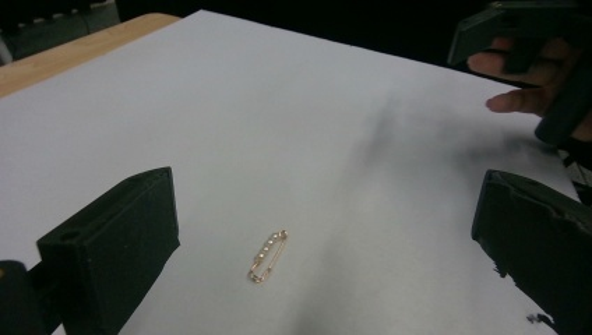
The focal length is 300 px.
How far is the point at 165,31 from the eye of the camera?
412mm

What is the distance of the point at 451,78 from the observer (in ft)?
1.289

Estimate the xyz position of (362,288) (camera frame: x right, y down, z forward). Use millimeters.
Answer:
(39, 71, 179)

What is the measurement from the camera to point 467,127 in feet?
1.032

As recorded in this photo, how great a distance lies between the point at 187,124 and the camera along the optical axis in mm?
272

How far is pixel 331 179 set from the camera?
24.1 cm

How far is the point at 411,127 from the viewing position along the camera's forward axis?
0.995 feet

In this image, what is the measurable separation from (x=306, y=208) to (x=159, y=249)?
146mm

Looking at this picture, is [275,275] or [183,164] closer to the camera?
[275,275]

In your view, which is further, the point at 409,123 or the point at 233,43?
the point at 233,43

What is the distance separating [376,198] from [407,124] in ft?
0.373

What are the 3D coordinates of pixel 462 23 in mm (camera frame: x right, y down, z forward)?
(106, -92, 191)

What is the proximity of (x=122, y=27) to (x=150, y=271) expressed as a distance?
0.495m

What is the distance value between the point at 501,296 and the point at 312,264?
11.8cm

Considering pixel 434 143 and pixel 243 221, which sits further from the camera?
pixel 434 143

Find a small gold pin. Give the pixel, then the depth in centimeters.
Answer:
[268, 256], 18.7 centimeters

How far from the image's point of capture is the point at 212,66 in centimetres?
35.3

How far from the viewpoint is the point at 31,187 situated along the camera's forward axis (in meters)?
0.206
